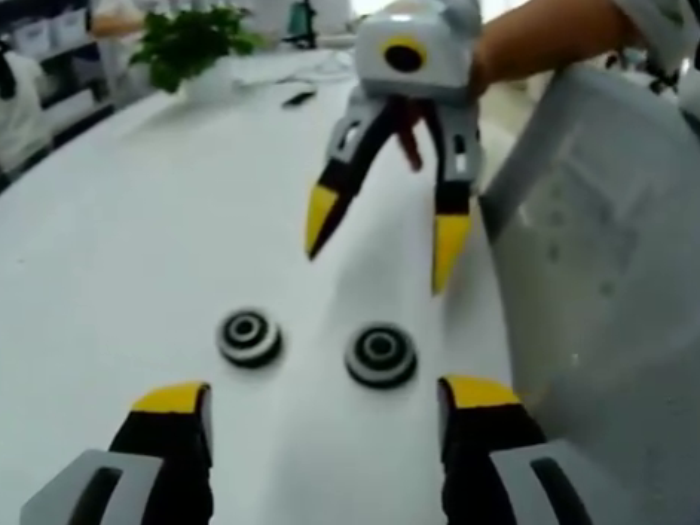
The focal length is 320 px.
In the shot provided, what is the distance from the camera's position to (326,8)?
3.247 metres

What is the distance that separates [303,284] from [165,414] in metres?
0.182

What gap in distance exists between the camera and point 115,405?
0.529ft

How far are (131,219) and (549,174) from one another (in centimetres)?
47.5

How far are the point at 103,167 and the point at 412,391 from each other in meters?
0.675

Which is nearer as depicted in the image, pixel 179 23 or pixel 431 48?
pixel 431 48

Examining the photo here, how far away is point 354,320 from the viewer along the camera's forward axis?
22.4cm

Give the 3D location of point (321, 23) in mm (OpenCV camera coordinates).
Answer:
(-304, -3222, 3373)

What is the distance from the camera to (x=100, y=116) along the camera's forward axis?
6.077ft

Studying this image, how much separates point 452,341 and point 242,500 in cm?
16.7

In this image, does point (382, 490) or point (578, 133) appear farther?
point (578, 133)

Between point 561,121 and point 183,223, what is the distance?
408 millimetres

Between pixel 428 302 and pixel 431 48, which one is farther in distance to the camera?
pixel 428 302

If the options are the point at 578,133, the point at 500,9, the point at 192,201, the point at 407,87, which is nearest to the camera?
the point at 407,87

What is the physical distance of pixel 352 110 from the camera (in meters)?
0.213

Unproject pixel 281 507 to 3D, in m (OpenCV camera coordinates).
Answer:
(-0.032, 0.133, 0.130)

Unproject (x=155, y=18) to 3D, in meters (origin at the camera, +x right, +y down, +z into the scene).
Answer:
(-0.479, -0.612, 0.503)

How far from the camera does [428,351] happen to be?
0.668ft

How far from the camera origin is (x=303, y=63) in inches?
44.85

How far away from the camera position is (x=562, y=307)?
203mm

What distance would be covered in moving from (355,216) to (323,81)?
709 millimetres

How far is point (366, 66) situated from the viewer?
0.171 metres

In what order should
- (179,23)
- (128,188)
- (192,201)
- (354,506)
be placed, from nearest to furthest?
(354,506), (192,201), (128,188), (179,23)
